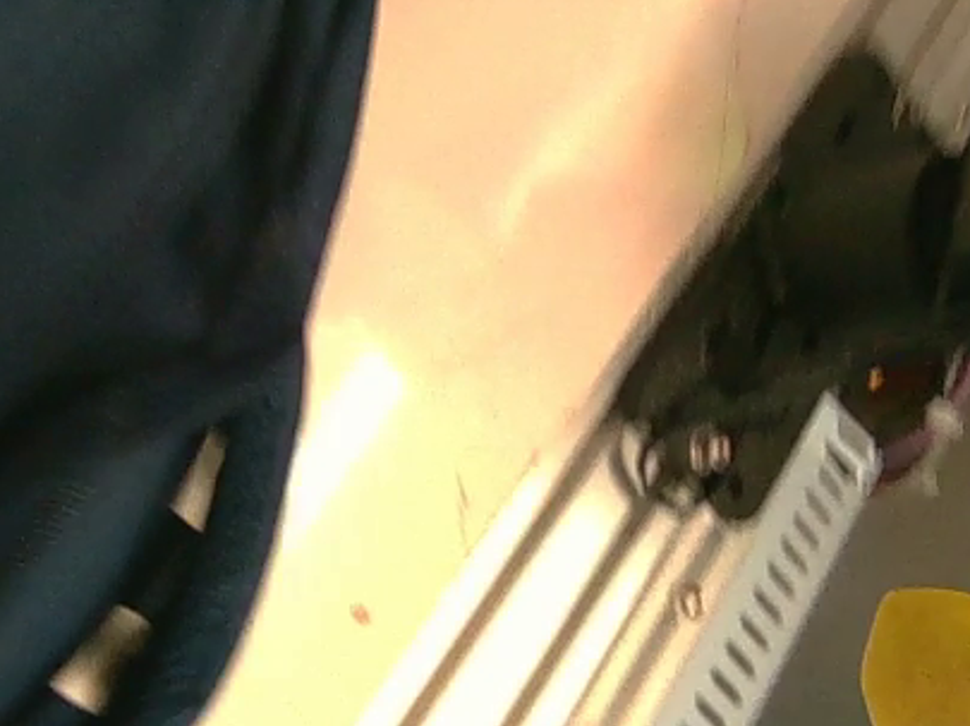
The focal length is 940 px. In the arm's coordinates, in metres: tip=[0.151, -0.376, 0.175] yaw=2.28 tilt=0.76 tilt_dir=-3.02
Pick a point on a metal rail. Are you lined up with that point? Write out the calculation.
Metal rail: at (571, 679)
Going straight down, the gripper lands at: (114, 518)
Error right in the picture ≈ 0.144 m
Error up in the picture ≈ -0.058 m
Picture right, in the arm's axes = (cos(yaw), sin(yaw)) = (cos(2.28), sin(2.28)) = (-0.651, 0.759)
Picture up, in the arm's axes = (-sin(yaw), cos(yaw)) = (-0.759, -0.651)
Move = error right × picture right + error up × picture up = 0.144 × (-0.651, 0.759) + (-0.058) × (-0.759, -0.651) = (-0.050, 0.147) m
Target = tip + move = (0.151, -0.376) + (-0.050, 0.147) = (0.101, -0.229) m
Length of the move = √((-0.050)² + 0.147²) = 0.155 m
Lined up (within 0.02 m)? 0.155 ≥ 0.02, so no
